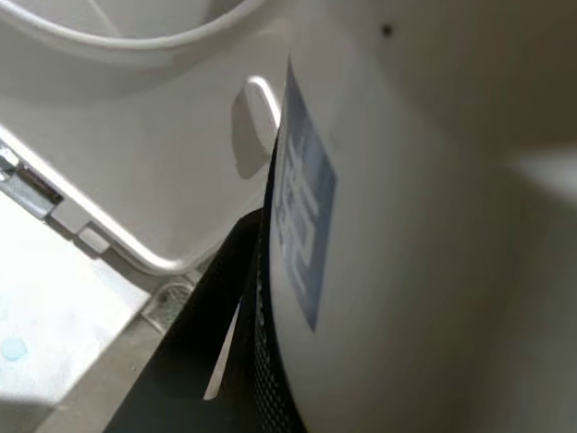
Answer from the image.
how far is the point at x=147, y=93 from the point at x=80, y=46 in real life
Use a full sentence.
Taking depth into account, the point at x=80, y=46 and the point at x=147, y=93 are 3.7 cm apart.

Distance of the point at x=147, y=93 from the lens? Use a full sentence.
The distance between the camera and the point at x=147, y=93 comes out to 31.8 cm.

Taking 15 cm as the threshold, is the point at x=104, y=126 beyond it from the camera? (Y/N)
Y

